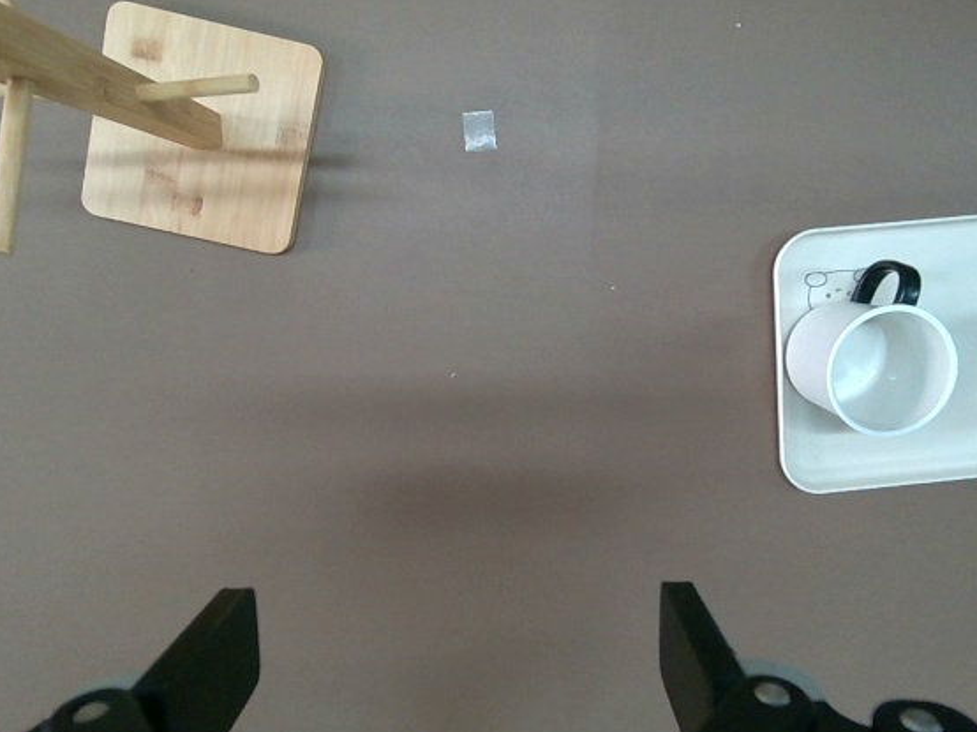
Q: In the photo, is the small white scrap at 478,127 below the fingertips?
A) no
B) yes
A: A
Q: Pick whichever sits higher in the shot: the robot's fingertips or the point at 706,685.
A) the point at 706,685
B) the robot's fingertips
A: B
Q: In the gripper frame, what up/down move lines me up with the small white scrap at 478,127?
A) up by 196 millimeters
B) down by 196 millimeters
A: A
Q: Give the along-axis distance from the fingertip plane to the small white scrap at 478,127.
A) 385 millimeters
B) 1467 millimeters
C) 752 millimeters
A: A
